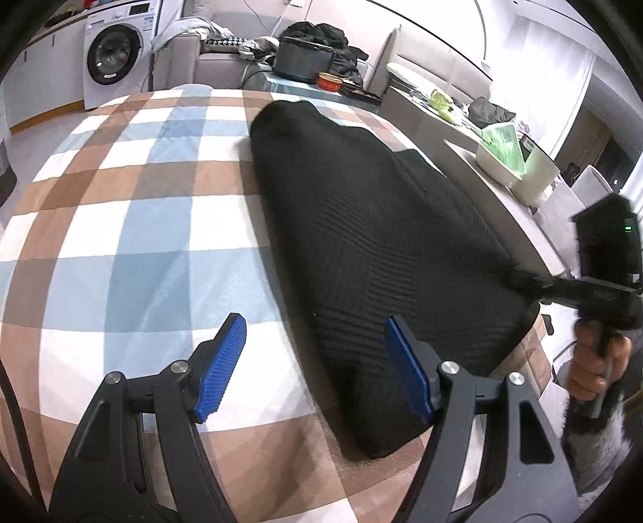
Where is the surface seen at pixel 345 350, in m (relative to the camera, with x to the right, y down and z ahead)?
(0.017, 0.050, 0.131)

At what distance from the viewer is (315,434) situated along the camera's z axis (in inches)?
5.03

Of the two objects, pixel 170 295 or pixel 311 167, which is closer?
pixel 170 295

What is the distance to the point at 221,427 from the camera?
0.113 m

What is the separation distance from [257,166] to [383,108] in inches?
39.30

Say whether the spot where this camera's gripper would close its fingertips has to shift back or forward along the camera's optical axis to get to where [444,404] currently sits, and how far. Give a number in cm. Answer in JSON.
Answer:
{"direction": "back", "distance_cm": 7.3}

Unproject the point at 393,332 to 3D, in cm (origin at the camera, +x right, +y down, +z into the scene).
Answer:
(3.3, 3.0, 9.8)

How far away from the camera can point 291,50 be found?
0.849 metres

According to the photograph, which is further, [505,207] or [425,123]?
[425,123]

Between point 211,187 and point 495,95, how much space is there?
463.5 centimetres

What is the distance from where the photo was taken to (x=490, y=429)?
0.050 m

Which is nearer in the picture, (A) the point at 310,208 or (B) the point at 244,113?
(A) the point at 310,208

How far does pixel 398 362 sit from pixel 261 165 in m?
0.209

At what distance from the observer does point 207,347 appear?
3.32 inches

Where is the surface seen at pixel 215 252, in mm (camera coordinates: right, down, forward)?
(-78, -6, 188)

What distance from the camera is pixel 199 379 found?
0.220 ft

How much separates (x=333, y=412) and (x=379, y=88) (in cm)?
323.6

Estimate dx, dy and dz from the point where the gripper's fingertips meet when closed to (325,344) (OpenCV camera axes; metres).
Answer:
(0.007, 0.013, 0.006)

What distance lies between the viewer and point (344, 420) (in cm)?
13.7

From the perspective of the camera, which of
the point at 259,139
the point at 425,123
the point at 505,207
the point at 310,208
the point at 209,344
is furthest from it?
the point at 425,123

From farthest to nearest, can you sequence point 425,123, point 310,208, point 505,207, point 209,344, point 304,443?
point 425,123 → point 505,207 → point 310,208 → point 304,443 → point 209,344

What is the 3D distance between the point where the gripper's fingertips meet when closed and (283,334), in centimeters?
4.2

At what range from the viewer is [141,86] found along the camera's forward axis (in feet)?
4.187

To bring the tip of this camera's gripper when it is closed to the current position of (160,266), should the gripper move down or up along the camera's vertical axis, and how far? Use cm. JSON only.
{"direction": "up", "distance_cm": 2.9}

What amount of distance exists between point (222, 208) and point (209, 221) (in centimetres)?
2.1

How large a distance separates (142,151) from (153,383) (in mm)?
295

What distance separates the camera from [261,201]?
23.9 centimetres
